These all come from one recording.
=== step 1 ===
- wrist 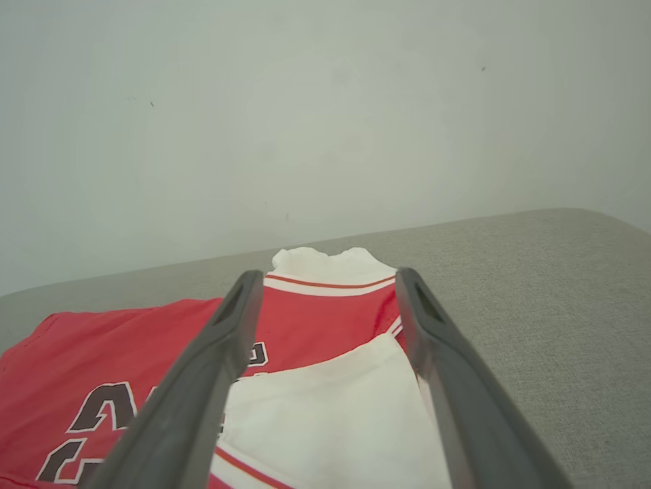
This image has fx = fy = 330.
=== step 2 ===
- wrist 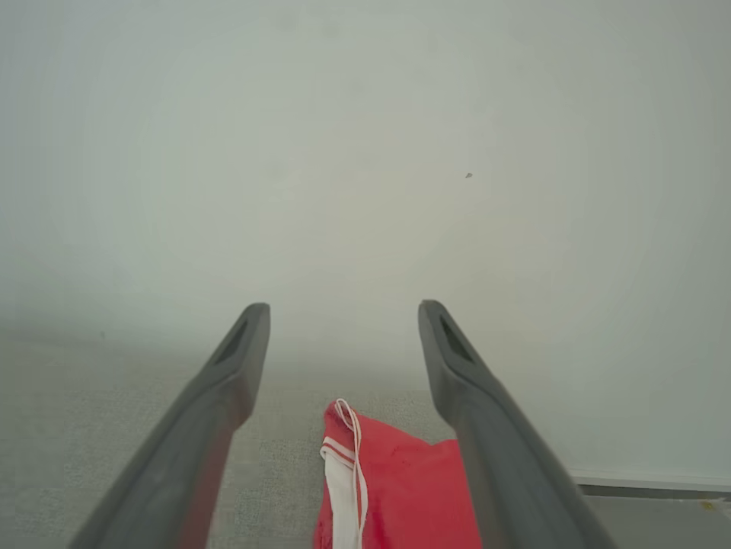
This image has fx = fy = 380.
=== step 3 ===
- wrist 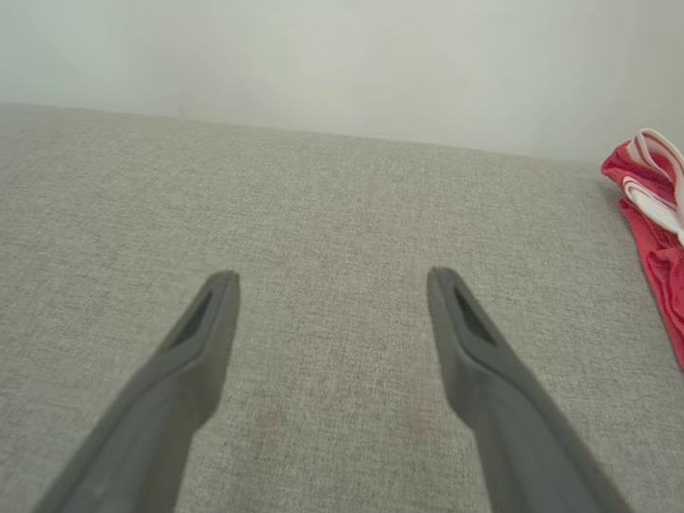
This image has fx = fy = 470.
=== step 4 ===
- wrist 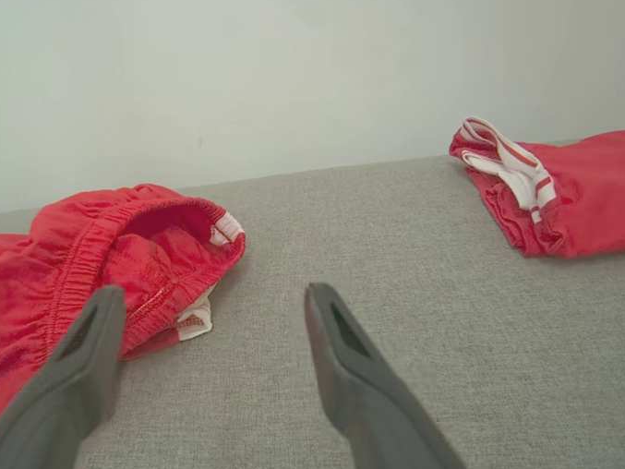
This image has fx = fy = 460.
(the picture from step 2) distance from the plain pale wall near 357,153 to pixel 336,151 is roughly 2.1cm
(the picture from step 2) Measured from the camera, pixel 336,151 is 38.8cm away.
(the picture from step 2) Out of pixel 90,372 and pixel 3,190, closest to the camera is pixel 90,372.
